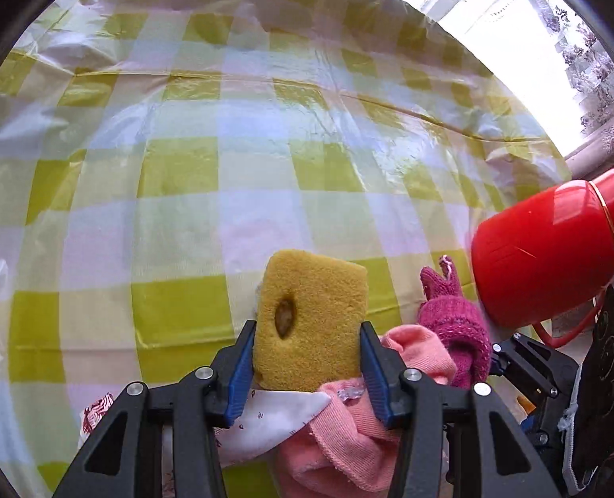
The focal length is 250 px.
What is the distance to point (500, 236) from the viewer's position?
0.623ft

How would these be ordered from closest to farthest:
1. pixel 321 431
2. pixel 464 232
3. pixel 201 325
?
pixel 321 431
pixel 201 325
pixel 464 232

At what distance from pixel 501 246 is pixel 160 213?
288 mm

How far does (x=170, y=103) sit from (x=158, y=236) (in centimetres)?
13.8

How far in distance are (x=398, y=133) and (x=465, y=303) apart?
227 millimetres

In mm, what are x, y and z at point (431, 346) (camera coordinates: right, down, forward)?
(59, 46, 99)

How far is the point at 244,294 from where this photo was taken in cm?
13.4

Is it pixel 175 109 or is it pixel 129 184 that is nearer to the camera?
pixel 129 184

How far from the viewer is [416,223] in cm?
20.8

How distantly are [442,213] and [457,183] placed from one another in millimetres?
88

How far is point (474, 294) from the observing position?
0.206 meters

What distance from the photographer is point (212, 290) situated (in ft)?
0.422

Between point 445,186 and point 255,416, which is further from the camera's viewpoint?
point 445,186

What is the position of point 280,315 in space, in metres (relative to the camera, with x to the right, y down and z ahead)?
(-0.012, 0.031, 0.109)

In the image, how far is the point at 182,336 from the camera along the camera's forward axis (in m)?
0.113

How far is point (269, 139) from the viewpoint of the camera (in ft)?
0.611

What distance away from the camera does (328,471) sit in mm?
72
